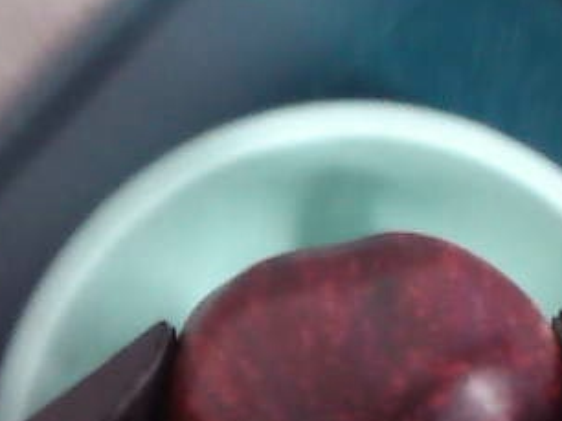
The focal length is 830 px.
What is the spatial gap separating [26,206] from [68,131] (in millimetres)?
21

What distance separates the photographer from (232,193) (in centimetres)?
17.0

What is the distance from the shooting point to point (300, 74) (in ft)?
0.709

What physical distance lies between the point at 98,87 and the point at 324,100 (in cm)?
5.8

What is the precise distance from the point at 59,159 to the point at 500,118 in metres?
0.112

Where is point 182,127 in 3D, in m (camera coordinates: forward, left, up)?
(0.215, 0.025, 0.021)

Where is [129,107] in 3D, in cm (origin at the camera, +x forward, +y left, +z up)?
(21.7, 3.9, 2.6)

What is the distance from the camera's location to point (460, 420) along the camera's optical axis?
89 millimetres

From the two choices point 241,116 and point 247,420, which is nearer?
point 247,420

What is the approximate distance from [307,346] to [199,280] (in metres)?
0.093

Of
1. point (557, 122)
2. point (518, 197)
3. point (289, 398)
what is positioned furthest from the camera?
point (557, 122)

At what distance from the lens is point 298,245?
0.631ft

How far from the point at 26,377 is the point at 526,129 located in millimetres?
130

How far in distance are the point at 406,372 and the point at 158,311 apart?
9.9cm

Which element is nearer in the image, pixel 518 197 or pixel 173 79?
pixel 518 197

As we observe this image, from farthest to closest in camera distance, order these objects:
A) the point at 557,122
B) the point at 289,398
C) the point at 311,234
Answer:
the point at 557,122, the point at 311,234, the point at 289,398

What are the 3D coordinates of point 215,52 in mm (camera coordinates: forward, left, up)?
(218, 17, 41)

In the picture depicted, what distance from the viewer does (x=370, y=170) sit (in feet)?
0.542

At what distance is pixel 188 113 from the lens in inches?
8.50

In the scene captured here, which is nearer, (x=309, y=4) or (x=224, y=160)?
(x=224, y=160)

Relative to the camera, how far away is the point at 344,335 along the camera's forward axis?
0.096 metres

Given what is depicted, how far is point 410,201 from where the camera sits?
0.171 meters

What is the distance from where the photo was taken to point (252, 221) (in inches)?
7.12
